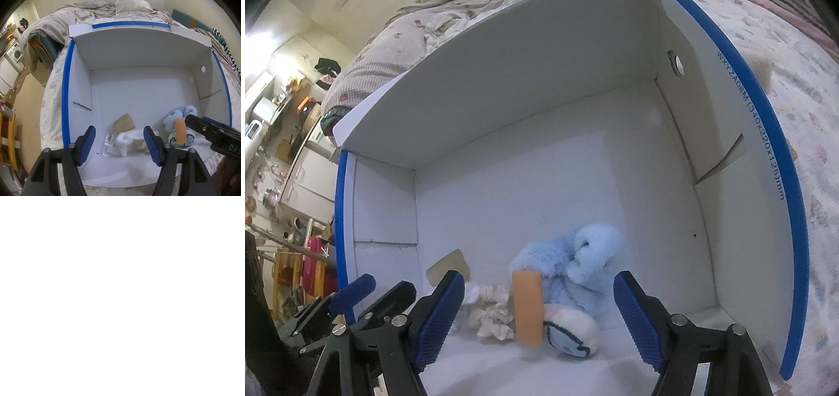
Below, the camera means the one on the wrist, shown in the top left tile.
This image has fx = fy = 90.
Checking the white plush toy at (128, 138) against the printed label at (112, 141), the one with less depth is the white plush toy.
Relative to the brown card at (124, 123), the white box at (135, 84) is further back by 3.7 centimeters.
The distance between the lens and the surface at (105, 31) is 11.8 centimeters.
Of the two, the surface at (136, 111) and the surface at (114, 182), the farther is the surface at (136, 111).
